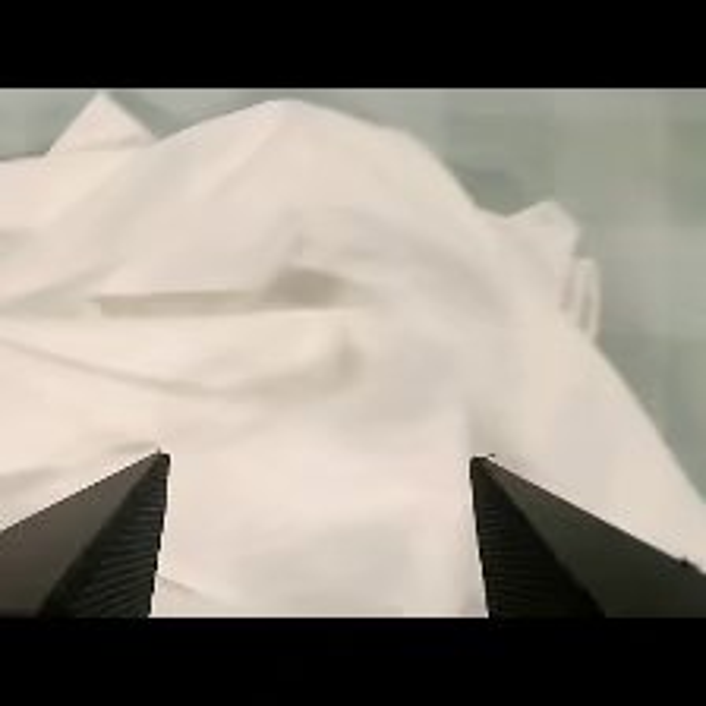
1. More than 15 in between the camera and the point at column 628, row 505? Yes or no?
No.
2. Depth to the point at column 594, row 474, please. Use inches. Answer in a sentence.
Its depth is about 10.7 in.
3. What's the range from the camera to the point at column 436, row 294, in inches? Answer in a sentence.
Its depth is about 11.0 in.
4. What is the distance between the camera and the point at column 688, row 490, in inches? Answer in a sentence.
That's 10.5 in.
5. Can you tell how far the point at column 704, row 408 is from the camera, in inches? Answer in a sentence.
That's 10.6 in.
